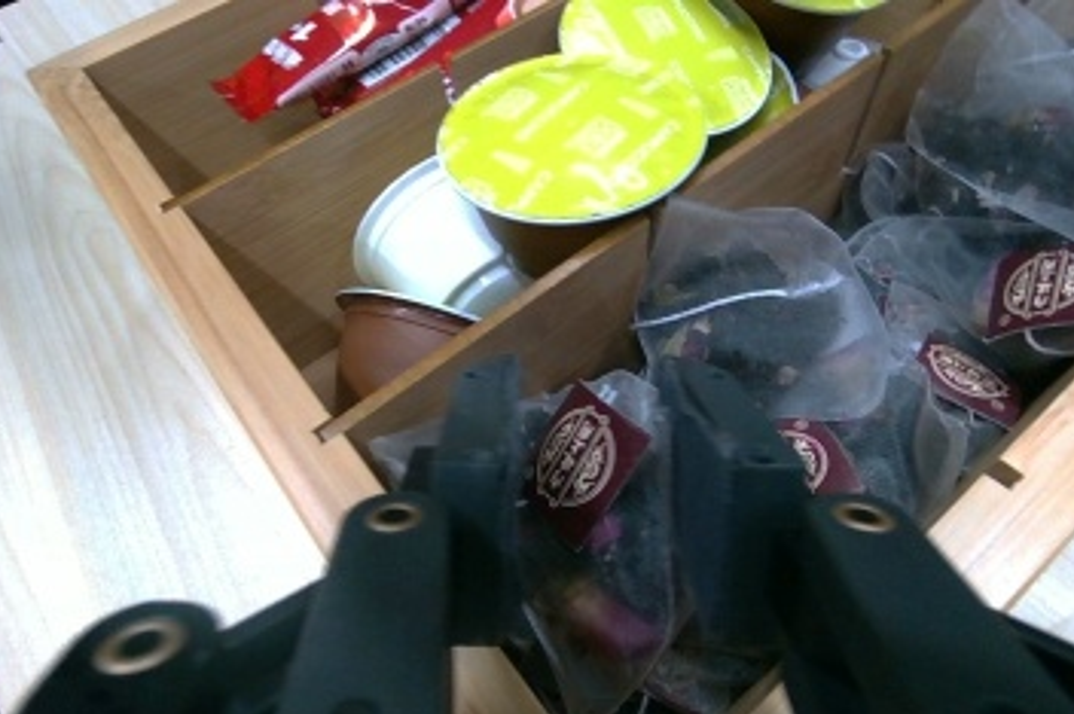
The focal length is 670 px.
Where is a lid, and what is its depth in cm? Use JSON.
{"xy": [572, 132], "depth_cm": 12.7}
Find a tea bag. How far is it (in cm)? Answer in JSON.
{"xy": [758, 306], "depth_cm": 12.7}
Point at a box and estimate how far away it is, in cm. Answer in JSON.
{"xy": [242, 196], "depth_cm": 14.4}
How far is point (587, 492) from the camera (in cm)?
9.5
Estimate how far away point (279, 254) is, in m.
0.16
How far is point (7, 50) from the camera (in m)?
0.32
